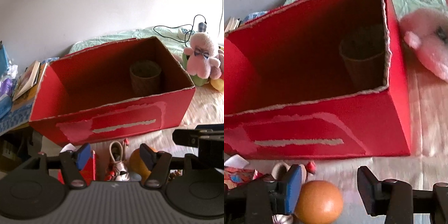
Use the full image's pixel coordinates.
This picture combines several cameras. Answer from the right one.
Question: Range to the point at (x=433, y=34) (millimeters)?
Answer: Roughly 272 mm.

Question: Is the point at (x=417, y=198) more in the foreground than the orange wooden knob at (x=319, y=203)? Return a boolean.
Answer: True

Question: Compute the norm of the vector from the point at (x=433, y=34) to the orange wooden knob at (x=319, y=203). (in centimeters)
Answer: Around 24.3 cm, point to point.

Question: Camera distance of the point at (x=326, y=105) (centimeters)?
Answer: Roughly 19.3 cm from the viewpoint.

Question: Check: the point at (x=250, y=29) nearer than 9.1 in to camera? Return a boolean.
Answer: False

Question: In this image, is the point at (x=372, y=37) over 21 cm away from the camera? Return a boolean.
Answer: True

